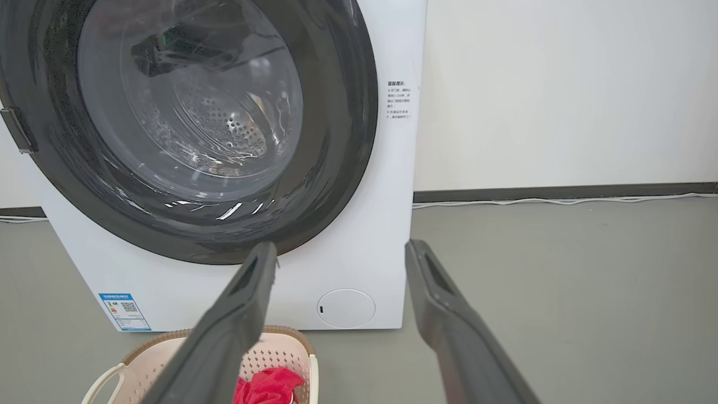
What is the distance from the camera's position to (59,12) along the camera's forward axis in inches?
14.35

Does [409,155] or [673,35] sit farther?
[673,35]

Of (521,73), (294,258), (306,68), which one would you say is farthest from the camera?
(521,73)

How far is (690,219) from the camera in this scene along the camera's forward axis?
3.400 feet

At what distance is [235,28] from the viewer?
42.0 cm

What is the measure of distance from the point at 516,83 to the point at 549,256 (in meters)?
0.525

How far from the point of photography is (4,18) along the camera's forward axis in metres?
0.347

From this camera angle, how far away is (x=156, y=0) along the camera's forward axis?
0.395m

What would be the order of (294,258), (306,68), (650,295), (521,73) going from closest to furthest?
(306,68) → (294,258) → (650,295) → (521,73)

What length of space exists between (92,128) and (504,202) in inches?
46.31

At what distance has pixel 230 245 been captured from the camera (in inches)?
20.16

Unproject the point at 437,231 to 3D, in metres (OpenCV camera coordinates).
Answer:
(0.239, 0.093, 1.019)

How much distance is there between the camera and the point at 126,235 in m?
0.495

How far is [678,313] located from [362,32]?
86.9 cm

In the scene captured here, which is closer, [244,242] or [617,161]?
[244,242]

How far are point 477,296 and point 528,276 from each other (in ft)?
0.535

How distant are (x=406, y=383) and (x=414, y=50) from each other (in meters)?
0.540

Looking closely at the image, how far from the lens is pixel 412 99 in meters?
0.447

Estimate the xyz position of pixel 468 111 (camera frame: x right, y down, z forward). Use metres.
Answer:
(0.342, -0.285, 1.063)

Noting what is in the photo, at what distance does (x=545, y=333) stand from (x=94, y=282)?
0.913 metres

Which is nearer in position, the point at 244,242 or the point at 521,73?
the point at 244,242

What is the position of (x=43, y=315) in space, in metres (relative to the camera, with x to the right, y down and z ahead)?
(-0.801, 0.287, 0.724)

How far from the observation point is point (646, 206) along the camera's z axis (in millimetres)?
1116
